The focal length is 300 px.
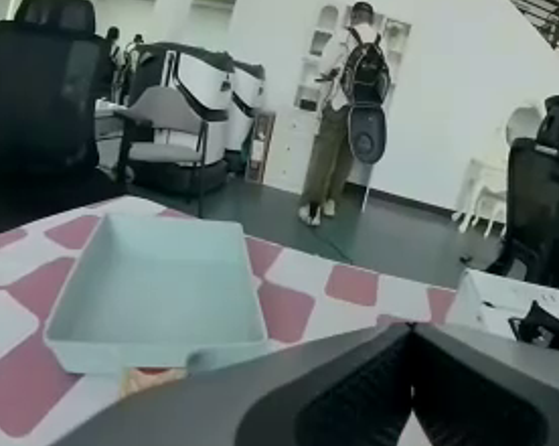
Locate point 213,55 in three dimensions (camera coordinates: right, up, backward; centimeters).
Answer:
(-54.4, 116.7, -213.5)

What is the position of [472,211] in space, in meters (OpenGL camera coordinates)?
(1.928, 0.073, -2.670)

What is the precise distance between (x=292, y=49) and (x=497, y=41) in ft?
7.05

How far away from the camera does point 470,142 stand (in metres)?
2.63

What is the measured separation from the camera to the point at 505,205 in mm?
2510

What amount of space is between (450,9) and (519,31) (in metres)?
0.81

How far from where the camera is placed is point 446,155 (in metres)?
2.75

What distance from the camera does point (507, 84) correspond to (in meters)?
2.29

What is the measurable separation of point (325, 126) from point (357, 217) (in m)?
0.85

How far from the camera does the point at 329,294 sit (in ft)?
1.18

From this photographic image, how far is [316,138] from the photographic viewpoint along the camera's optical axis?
2.38 metres

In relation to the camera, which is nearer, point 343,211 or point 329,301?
point 329,301

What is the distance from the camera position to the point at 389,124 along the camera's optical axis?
280.7cm

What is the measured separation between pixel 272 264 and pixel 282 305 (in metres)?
0.08

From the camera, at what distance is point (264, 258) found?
419 mm

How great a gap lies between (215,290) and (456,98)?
10.185 ft

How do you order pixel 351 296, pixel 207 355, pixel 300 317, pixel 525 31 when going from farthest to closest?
pixel 525 31 > pixel 351 296 > pixel 300 317 > pixel 207 355

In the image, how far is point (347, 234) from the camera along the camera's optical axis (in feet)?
7.52

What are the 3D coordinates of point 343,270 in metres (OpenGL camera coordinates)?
(0.083, -0.066, -0.413)

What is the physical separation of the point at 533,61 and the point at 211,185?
3.39 meters

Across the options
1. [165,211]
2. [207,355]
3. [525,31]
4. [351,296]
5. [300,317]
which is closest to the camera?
[207,355]

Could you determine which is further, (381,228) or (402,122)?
(402,122)

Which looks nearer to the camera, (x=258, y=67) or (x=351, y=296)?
(x=351, y=296)
